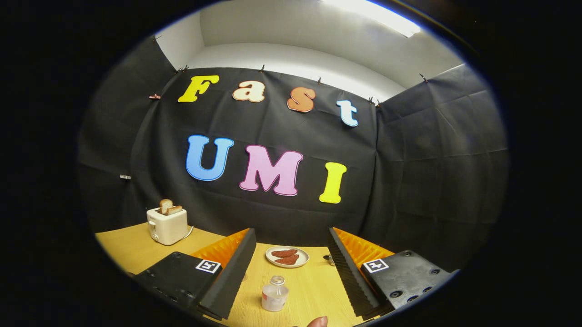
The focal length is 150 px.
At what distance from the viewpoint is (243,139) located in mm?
861

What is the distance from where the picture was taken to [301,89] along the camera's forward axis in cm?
100.3

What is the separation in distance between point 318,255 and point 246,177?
630mm

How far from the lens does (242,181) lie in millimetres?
827

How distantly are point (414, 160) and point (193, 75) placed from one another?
193.2 centimetres

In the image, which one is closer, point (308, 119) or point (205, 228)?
point (205, 228)

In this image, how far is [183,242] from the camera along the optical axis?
46.3 centimetres

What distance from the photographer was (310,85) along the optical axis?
40.31 inches

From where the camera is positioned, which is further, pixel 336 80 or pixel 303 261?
pixel 336 80

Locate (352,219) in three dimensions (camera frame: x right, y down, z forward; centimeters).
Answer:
(39.7, 39.7, 92.1)

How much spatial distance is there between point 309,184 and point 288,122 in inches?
18.76

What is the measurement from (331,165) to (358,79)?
1316 mm

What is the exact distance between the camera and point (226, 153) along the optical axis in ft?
2.726

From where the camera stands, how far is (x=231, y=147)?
0.841 metres

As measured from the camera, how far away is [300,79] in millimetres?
1018

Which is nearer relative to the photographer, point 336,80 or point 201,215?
point 201,215

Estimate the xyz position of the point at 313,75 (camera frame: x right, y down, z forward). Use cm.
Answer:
(17.9, -104.3, 116.7)

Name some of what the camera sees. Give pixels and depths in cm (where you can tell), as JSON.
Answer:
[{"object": "white toaster", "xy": [167, 225]}, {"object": "bottle", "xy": [274, 294]}, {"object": "wooden table", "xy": [313, 286]}, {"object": "white plate", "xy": [287, 257], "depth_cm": 53.3}]
